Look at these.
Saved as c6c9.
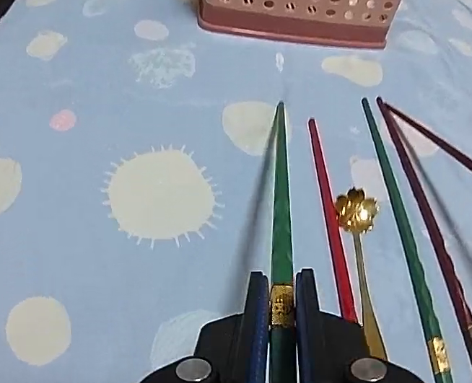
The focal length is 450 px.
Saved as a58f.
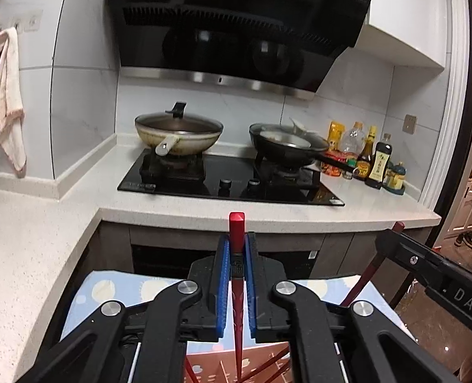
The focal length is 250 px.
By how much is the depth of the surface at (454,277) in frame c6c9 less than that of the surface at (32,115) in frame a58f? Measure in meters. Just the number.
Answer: 0.222
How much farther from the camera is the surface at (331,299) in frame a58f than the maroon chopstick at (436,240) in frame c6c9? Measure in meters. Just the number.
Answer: 0.229
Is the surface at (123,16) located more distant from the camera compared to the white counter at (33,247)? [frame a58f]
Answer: Yes.
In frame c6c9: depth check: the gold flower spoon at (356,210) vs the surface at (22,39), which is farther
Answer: surface at (22,39)
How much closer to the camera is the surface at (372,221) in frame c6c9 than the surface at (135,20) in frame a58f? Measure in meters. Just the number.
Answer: 0.448
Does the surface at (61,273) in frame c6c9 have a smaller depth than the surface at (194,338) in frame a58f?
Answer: No.
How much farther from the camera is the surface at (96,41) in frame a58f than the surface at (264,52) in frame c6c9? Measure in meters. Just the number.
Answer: 0.281
